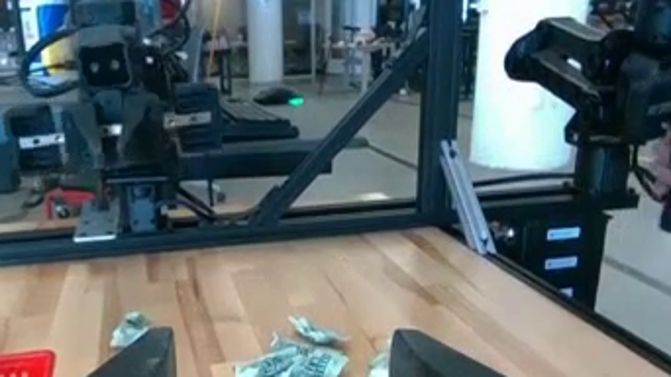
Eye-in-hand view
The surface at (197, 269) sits four hundred eighty-nine millimetres from the camera.
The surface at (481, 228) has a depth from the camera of five hundred seventy-nine millimetres.
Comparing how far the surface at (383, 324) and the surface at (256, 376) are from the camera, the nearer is the surface at (256, 376).
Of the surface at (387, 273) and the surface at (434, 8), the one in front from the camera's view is the surface at (387, 273).
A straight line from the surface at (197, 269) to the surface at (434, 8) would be three hundred fifty millimetres long.
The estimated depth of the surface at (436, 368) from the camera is ninety-one millimetres.
